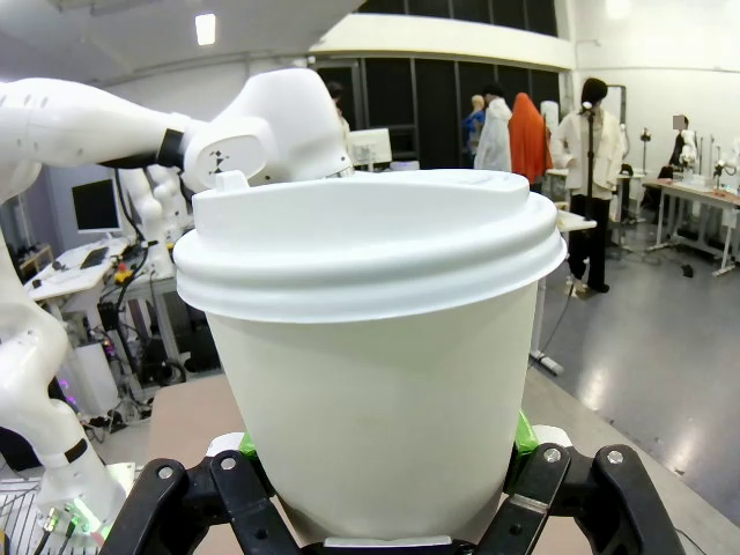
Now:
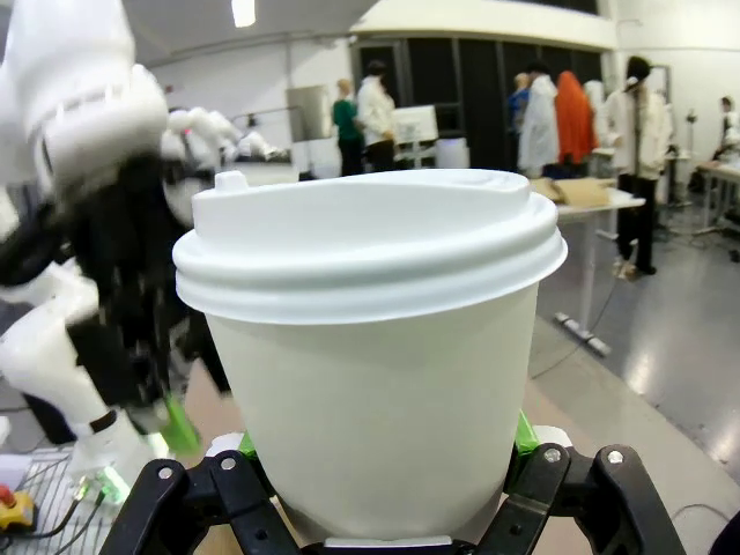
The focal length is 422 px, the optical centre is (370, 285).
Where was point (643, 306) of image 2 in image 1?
[596, 324]
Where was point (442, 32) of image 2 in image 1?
[400, 53]
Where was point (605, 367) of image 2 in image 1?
[558, 385]
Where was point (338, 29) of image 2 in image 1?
[297, 49]
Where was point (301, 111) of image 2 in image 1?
hidden
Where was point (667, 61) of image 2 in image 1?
[624, 81]
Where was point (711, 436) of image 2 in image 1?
[666, 448]
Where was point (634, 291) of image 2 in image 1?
[586, 310]
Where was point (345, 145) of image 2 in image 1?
hidden
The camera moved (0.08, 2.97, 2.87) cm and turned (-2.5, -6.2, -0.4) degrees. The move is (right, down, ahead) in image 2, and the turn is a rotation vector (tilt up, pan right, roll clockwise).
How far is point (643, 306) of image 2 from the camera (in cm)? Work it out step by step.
Same point in image 1: (596, 324)
Lens distortion: too large to triangulate
Estimated depth ≈ 249.5 cm
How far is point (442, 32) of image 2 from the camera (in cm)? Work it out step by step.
Same point in image 1: (400, 53)
Lens distortion: too large to triangulate
Estimated depth ≈ 554.1 cm
